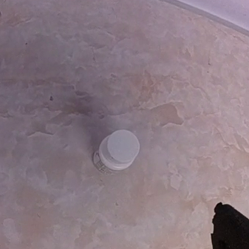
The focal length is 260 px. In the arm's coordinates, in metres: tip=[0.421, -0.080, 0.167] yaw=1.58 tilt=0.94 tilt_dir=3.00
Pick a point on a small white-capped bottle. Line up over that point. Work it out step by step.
Small white-capped bottle: pixel (117, 149)
Where the gripper would land: (69, 220)
Offset right in the image ~ 0.034 m
Offset up in the image ~ 0.059 m
Image right, in the arm's axes = (cos(yaw), sin(yaw)) = (cos(1.58), sin(1.58)) = (-0.009, 1.000)
Image up, in the arm's axes = (-sin(yaw), cos(yaw)) = (-1.000, -0.009)
Move = offset right * image right + offset up * image up = 0.034 * (-0.009, 1.000) + 0.059 * (-1.000, -0.009) = (-0.059, 0.033) m
Target = tip + move = (0.421, -0.080) + (-0.059, 0.033) = (0.362, -0.047) m
Distance to move = sqrt((-0.059)**2 + 0.033**2) = 0.068 m
Already lined up (within 0.02 m)? 0.068 >= 0.02, so no
